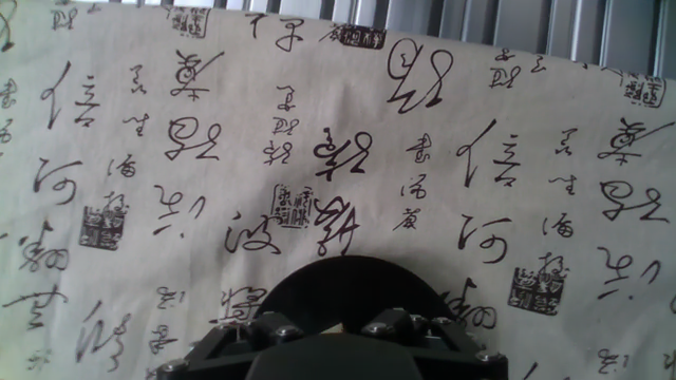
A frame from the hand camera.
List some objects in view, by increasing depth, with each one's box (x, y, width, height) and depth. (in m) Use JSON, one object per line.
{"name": "silver ribbed metal panel", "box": [600, 0, 57, 73], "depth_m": 0.348}
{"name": "silver ribbed metal panel", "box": [570, 0, 36, 64], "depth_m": 0.350}
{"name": "silver ribbed metal panel", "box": [546, 0, 31, 58], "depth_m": 0.351}
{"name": "silver ribbed metal panel", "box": [493, 0, 57, 54], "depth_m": 0.352}

